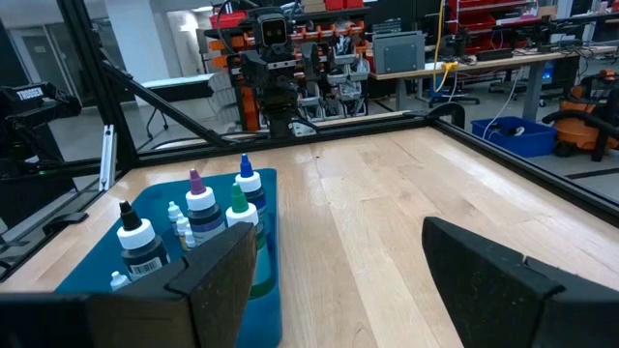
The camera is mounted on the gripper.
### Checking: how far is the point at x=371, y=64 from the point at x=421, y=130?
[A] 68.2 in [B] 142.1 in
A

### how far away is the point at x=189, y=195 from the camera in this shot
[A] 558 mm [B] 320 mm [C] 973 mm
B

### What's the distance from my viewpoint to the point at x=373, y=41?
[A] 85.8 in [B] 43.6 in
A

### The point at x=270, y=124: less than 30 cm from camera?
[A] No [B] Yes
A

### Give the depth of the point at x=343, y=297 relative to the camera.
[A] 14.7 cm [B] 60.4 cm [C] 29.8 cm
C

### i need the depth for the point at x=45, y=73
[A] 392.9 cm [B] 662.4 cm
A

